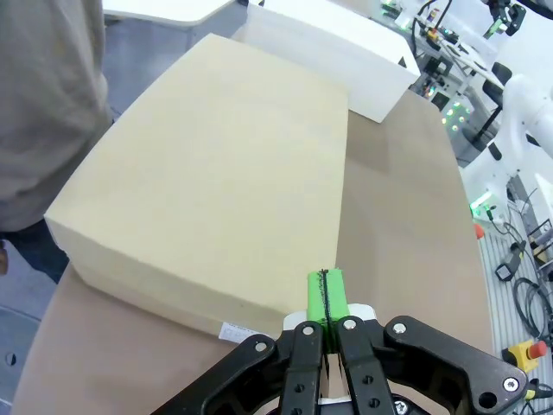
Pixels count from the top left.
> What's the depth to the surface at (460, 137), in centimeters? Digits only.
251.8
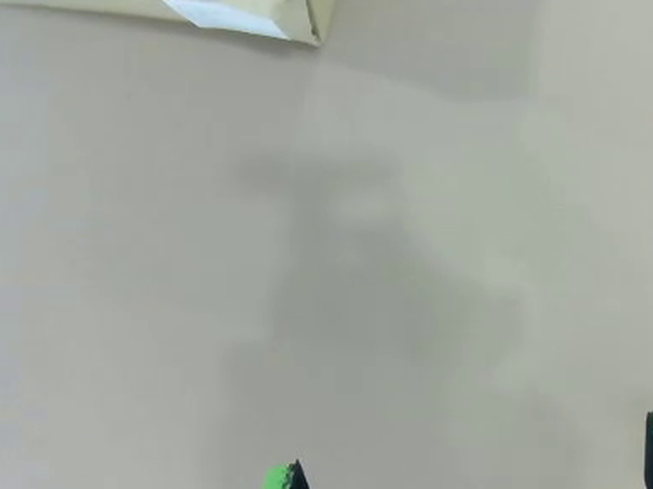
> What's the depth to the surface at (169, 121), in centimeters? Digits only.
32.4
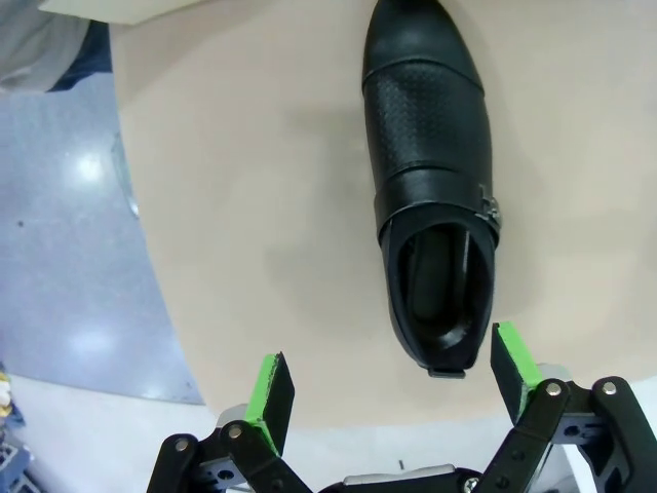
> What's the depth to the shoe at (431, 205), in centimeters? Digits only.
19.9
